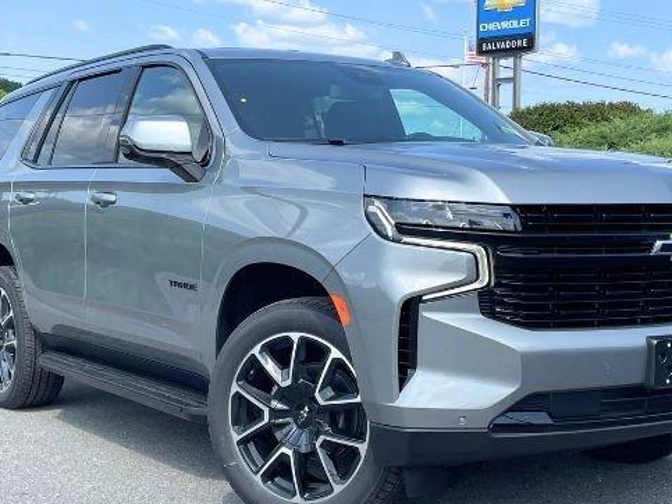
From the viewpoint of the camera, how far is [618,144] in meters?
13.3

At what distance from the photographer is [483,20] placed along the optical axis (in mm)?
32857

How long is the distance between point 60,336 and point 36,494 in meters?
1.28

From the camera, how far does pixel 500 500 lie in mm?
4590

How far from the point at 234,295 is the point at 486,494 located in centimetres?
141

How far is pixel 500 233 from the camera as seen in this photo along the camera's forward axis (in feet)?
12.0

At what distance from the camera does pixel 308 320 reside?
4.08m

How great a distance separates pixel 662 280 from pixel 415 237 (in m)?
0.98

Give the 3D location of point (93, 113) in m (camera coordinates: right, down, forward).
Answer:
(-1.31, -0.75, 5.84)

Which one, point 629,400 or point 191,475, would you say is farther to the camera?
point 191,475

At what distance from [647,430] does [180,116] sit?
2446 mm

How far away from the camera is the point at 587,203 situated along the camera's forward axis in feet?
12.3

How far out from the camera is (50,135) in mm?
6228

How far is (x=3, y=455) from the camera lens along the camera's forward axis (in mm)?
5450

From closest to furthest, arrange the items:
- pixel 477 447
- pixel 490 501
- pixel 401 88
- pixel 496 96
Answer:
pixel 477 447
pixel 490 501
pixel 401 88
pixel 496 96

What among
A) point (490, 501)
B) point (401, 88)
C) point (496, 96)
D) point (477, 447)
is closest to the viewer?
point (477, 447)

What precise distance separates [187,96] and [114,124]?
0.62 meters

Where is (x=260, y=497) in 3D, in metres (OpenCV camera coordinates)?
(-0.30, 0.99, 4.27)

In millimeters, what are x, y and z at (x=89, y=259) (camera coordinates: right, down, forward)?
(-1244, 39, 5424)

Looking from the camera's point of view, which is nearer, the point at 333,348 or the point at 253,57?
the point at 333,348

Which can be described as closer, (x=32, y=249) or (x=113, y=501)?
(x=113, y=501)

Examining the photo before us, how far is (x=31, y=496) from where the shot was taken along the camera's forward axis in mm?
4747

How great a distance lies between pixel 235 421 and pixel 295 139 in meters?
1.28
